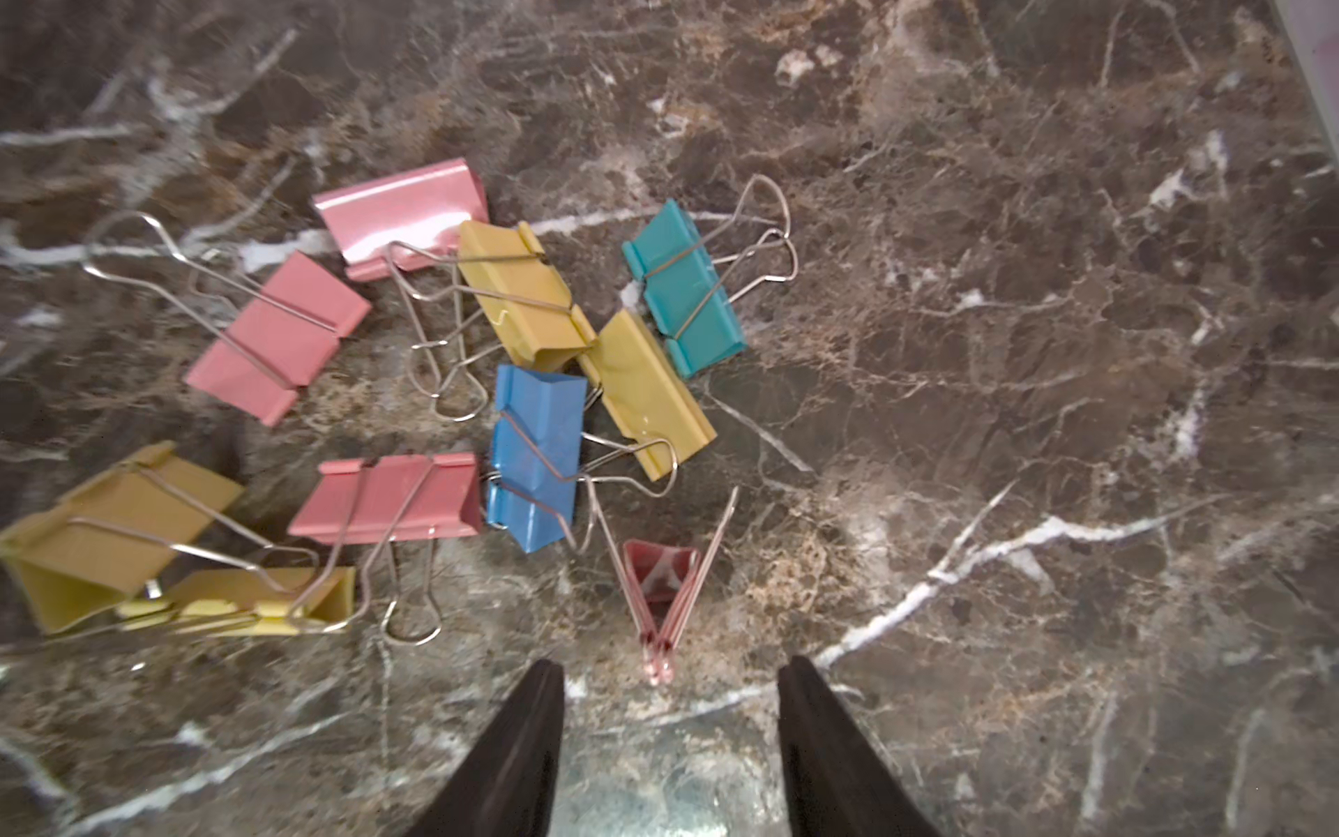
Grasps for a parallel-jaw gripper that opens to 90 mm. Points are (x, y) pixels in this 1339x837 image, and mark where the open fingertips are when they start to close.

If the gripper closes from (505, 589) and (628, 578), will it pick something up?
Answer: No

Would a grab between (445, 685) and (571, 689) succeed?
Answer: No

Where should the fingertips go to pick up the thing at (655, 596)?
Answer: [[588, 589], [730, 580]]

